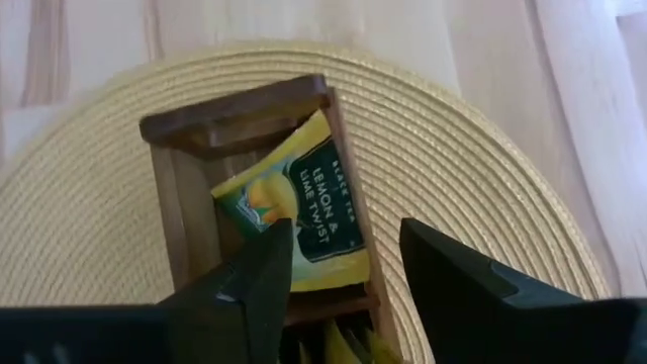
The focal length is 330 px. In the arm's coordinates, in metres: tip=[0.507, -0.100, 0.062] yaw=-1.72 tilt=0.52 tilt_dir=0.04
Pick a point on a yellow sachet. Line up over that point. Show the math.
Yellow sachet: at (304, 203)
Spot straight below the gripper: (354, 235)
Gap right in the image ~ -0.020 m
Gap up in the image ~ 0.012 m
Image right, in the arm's axes = (cos(yaw), sin(yaw)) = (cos(-1.72), sin(-1.72)) = (-0.149, -0.989)
Image up, in the arm's axes = (-sin(yaw), cos(yaw)) = (0.989, -0.149)
Move = gap right * image right + gap up * image up = -0.020 * (-0.149, -0.989) + 0.012 * (0.989, -0.149) = (0.015, 0.018) m
Target = tip + move = (0.507, -0.100) + (0.015, 0.018) = (0.522, -0.082) m
Distance to move = sqrt(0.015**2 + 0.018**2) = 0.023 m
Already lined up (within 0.02 m)? 0.023 >= 0.02, so no
